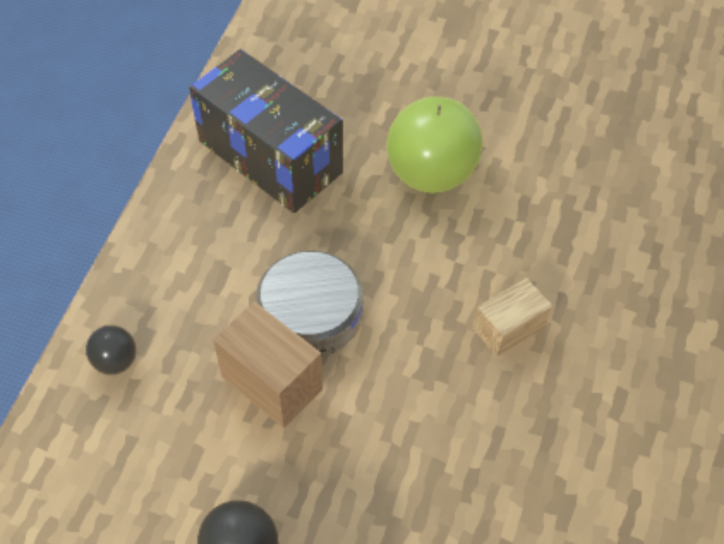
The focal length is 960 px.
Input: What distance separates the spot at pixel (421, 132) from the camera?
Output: 80.5 cm.
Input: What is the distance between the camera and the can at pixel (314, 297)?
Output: 75.5 cm.
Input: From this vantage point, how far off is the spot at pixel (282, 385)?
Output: 68.3 cm.
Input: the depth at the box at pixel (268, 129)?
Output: 80.5 cm.
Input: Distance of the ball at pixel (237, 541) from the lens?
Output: 62.3 cm.
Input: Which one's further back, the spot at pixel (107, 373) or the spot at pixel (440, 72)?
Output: The spot at pixel (440, 72).
